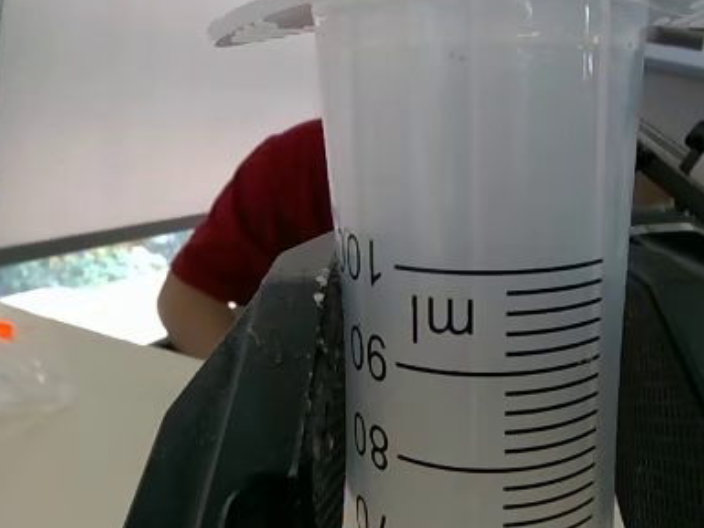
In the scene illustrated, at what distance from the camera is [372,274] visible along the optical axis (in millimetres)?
82

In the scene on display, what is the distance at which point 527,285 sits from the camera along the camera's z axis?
0.248 feet

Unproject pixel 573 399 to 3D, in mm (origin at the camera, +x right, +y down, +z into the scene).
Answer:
(24, 15, 79)

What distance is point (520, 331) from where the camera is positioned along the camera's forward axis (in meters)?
0.077

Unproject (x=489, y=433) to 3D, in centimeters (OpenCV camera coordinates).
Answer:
(1.5, 1.9, 8.0)

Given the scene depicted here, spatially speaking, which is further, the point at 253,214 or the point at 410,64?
the point at 253,214

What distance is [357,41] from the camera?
0.076 m

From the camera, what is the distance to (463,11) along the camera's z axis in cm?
6.9

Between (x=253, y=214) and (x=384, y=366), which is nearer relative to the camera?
(x=384, y=366)

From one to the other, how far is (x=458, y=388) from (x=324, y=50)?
41 millimetres

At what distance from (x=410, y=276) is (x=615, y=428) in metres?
0.031

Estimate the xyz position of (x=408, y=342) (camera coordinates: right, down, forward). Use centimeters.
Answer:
(0.6, 0.9, 8.1)

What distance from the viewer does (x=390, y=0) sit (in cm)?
7.2

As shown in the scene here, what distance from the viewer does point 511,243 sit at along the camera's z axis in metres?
0.075

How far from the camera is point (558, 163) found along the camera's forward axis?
0.242ft

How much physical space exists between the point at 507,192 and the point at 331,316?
0.97 inches

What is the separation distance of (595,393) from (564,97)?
0.033 m

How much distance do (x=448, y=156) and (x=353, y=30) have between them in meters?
0.017

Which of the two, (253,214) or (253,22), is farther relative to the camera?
(253,214)

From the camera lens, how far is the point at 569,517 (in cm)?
8.4
